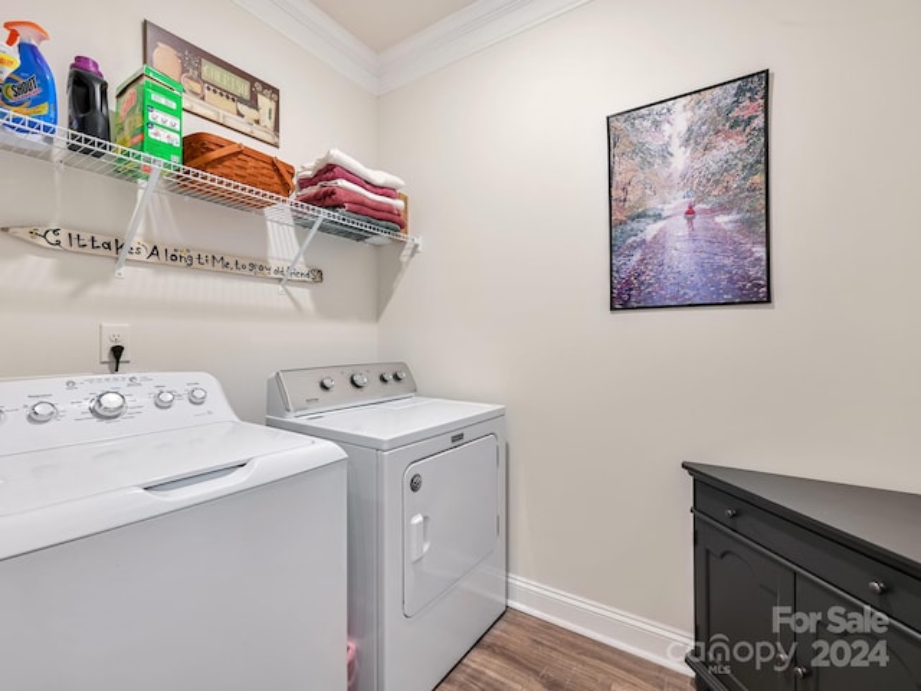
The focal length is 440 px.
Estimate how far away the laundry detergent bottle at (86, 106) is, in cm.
119.4
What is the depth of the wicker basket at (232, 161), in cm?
142.9
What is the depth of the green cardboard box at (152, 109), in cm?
125.2
